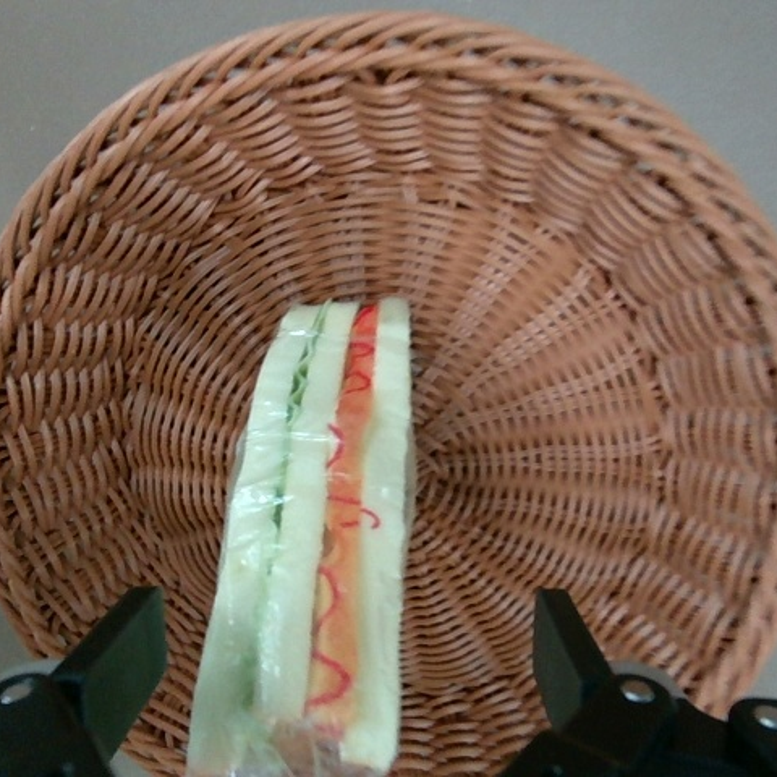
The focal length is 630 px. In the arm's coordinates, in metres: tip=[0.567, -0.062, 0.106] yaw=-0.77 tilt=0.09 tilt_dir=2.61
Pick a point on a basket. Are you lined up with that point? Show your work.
Basket: at (620, 403)
Where the gripper would land: (354, 597)
Gap right in the picture ≈ 0.089 m
Gap up in the picture ≈ 0.033 m
Picture right, in the arm's axes = (cos(yaw), sin(yaw)) = (cos(-0.77), sin(-0.77)) = (0.718, -0.696)
Picture up, in the arm's axes = (-sin(yaw), cos(yaw)) = (0.696, 0.718)
Move = gap right × picture right + gap up × picture up = 0.089 × (0.718, -0.696) + 0.033 × (0.696, 0.718) = (0.087, -0.038) m
New position = tip + move = (0.567, -0.062) + (0.087, -0.038) = (0.654, -0.100) m
Length of the move = √(0.087² + (-0.038)²) = 0.095 m
Lined up (within 0.02 m)? 0.095 ≥ 0.02, so no
